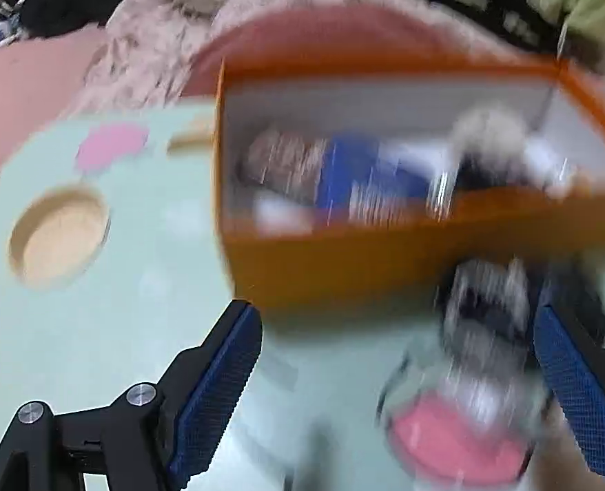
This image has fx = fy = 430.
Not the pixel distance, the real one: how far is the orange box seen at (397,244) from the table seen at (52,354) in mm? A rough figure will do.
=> My estimate is 183 mm.
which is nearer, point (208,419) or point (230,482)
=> Point (208,419) sits closer.
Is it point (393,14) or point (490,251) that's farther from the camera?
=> Point (393,14).
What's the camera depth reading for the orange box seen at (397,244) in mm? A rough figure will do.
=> Roughly 173 mm from the viewpoint.
